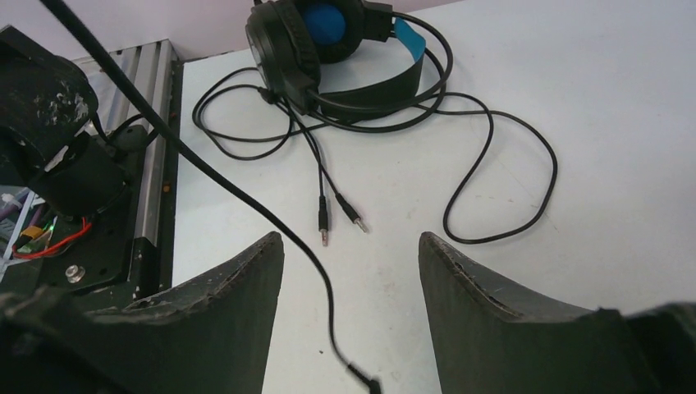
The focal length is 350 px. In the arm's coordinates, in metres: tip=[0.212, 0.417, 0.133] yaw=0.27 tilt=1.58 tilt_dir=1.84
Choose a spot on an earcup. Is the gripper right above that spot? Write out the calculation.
Earcup: at (334, 52)
Spot straight below the gripper: (368, 337)
Offset right in the image: about -0.029 m
Offset up in the image: about 0.340 m
Image right, in the arm's axes = (cos(yaw), sin(yaw)) = (cos(0.27), sin(0.27)) = (0.964, 0.267)
Image up, in the arm's axes = (-sin(yaw), cos(yaw)) = (-0.267, 0.964)
Move = offset right * image right + offset up * image up = -0.029 * (0.964, 0.267) + 0.340 * (-0.267, 0.964) = (-0.119, 0.320) m
New position = tip + move = (0.212, 0.417) + (-0.119, 0.320) = (0.093, 0.737) m
Distance to move = sqrt((-0.119)^2 + 0.320^2) = 0.341 m
Lined up (within 0.02 m)? 0.341 >= 0.02, so no
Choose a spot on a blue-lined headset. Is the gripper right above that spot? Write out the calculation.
Blue-lined headset: at (305, 33)
Spot straight below the gripper: (368, 337)
Offset right in the image: about -0.047 m
Offset up in the image: about 0.268 m
Image right, in the arm's axes = (cos(yaw), sin(yaw)) = (cos(0.27), sin(0.27)) = (0.964, 0.267)
Image up, in the arm's axes = (-sin(yaw), cos(yaw)) = (-0.267, 0.964)
Move = offset right * image right + offset up * image up = -0.047 * (0.964, 0.267) + 0.268 * (-0.267, 0.964) = (-0.117, 0.246) m
New position = tip + move = (0.212, 0.417) + (-0.117, 0.246) = (0.095, 0.663) m
Distance to move = sqrt((-0.117)^2 + 0.246^2) = 0.272 m
Lined up (within 0.02 m)? 0.272 >= 0.02, so no
